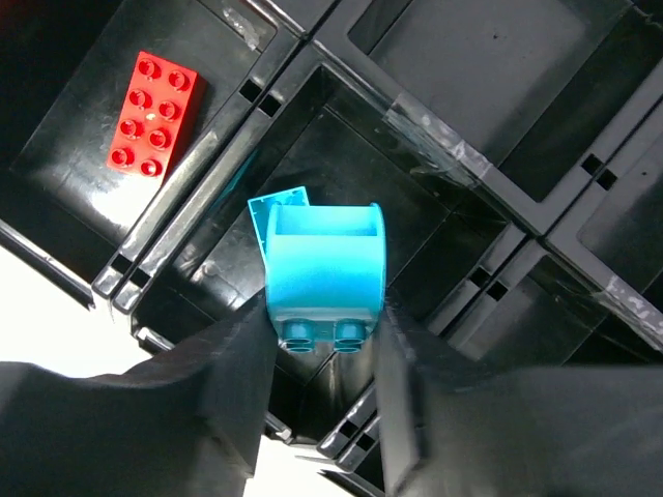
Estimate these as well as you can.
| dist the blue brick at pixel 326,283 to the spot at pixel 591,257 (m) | 0.114 |
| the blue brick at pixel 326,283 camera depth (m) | 0.124 |
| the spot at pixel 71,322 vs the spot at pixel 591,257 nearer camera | spot at pixel 591,257 |
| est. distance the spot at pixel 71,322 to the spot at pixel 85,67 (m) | 0.152 |
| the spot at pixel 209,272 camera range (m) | 0.246 |
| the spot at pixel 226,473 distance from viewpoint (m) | 0.089 |
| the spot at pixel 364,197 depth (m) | 0.242 |
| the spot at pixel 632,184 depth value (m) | 0.242 |
